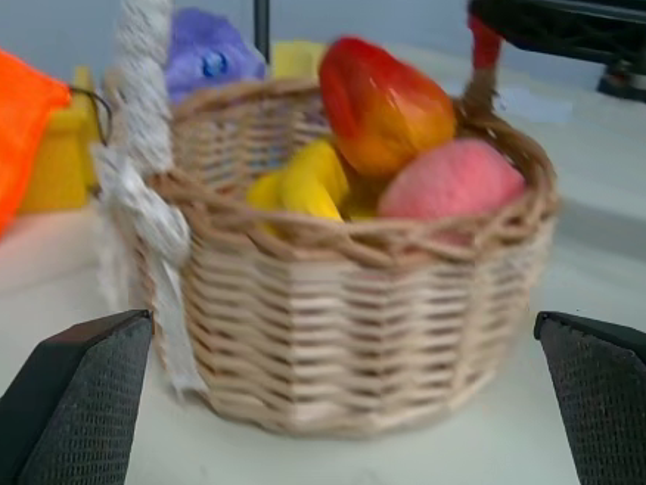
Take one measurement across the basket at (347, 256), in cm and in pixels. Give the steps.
Actual size ≈ 17.1 cm
Opposite edges: (129, 267), (549, 247)
Size in the image = √((549 - 129)² + (267 - 247)²) = 420 px
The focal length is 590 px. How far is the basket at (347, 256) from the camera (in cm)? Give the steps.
Depth = focal length · actual size / size in the image = 590 · 17.1 / 420 = 24.0 cm
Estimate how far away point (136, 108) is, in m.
0.20
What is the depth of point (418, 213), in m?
0.24
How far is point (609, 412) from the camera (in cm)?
8.0
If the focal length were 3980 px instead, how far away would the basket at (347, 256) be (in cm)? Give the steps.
Depth = focal length · actual size / size in the image = 3980 · 17.1 / 420 = 162.0 cm
